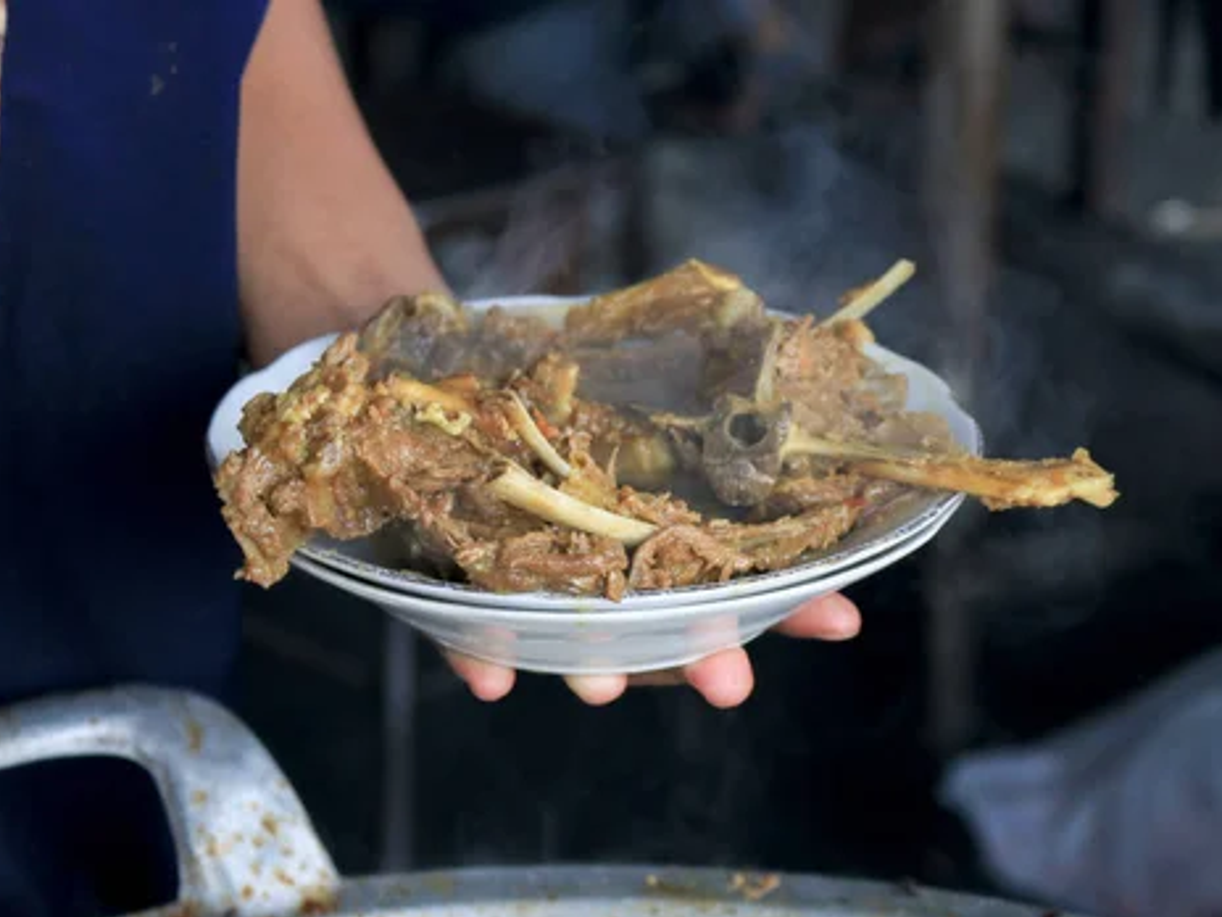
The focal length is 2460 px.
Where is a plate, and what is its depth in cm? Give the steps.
Position in the image: (630, 602)
Opposite edges: (214, 465), (957, 507)
Apparent size = √((957 − 214)² + (507 − 465)²) = 744 px
Actual size ≈ 21.5 cm
Distance = focal length × actual size / apparent size = 2460 × 21.5 / 744 = 71.1 cm
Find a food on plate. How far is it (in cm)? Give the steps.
Position in the image: (604, 444)
Opposite edges: (225, 459), (1110, 475)
Apparent size = √((1110 − 225)² + (475 − 459)²) = 885 px
Actual size ≈ 26.0 cm
Distance = focal length × actual size / apparent size = 2460 × 26.0 / 885 = 72.3 cm
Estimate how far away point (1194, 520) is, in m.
1.863
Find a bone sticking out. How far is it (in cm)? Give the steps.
Position in the image: (1004, 480)
Opposite edges: (851, 467), (1112, 486)
Apparent size = √((1112 − 851)² + (486 − 467)²) = 262 px
Actual size ≈ 7.5 cm
Distance = focal length × actual size / apparent size = 2460 × 7.5 / 262 = 70.4 cm
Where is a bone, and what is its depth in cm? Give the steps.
Position in the image: (780, 438)
Opposite edges: (654, 417), (1112, 491)
Apparent size = √((1112 − 654)² + (491 − 417)²) = 464 px
Actual size ≈ 13.6 cm
Distance = focal length × actual size / apparent size = 2460 × 13.6 / 464 = 72.1 cm
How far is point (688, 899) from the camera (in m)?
0.770
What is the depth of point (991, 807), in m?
1.473
